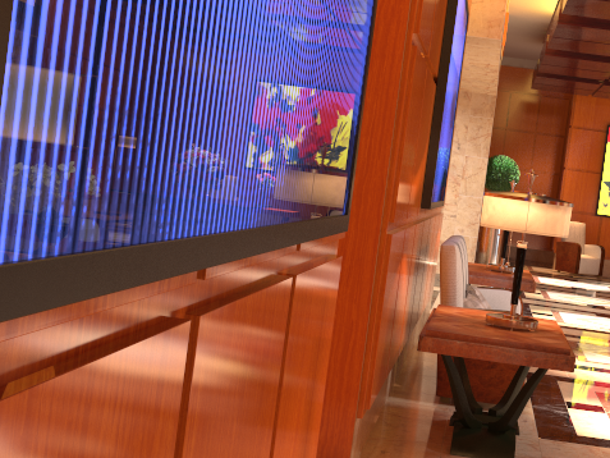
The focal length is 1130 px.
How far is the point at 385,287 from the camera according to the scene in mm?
4783

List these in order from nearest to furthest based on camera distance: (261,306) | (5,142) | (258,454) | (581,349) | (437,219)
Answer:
(5,142)
(261,306)
(258,454)
(437,219)
(581,349)

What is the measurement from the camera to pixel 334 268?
3.01 meters

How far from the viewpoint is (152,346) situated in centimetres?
140

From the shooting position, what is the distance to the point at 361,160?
470 centimetres

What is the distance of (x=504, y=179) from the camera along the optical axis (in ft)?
61.6

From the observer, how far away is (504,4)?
1065 cm

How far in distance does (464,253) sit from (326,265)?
4.79 metres

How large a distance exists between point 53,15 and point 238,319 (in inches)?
42.7

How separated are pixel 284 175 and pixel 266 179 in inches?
5.5

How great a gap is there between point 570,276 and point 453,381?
48.7 feet

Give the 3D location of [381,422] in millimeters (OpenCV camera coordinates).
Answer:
(403, 1016, 5943)

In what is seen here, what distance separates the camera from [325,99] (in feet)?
6.96

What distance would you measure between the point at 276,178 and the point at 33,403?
2.53ft

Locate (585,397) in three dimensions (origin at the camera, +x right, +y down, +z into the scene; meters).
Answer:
(1.87, 1.13, 7.43)

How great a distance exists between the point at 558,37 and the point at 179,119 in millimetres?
13102

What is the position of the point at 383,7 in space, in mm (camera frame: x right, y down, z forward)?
(322, -917, 4673)

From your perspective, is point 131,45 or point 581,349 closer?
point 131,45

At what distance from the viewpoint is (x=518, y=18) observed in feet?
59.9

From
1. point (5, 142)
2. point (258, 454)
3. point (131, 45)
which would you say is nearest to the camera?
point (5, 142)

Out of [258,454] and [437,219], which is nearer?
[258,454]

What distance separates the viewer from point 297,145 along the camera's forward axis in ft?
6.21

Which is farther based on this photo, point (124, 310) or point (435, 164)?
point (435, 164)
